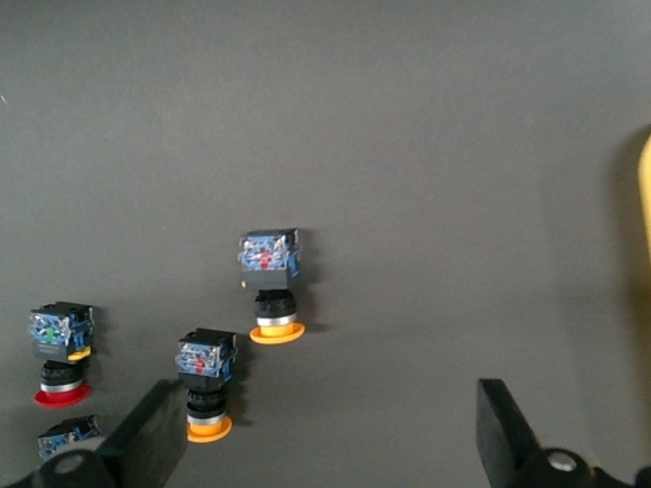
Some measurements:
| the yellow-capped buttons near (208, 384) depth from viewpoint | 15.4 in |
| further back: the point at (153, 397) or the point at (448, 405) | the point at (448, 405) |
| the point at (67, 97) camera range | 15.7 in |
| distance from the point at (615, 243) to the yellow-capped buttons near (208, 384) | 12.1 in |
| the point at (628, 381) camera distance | 13.5 in |
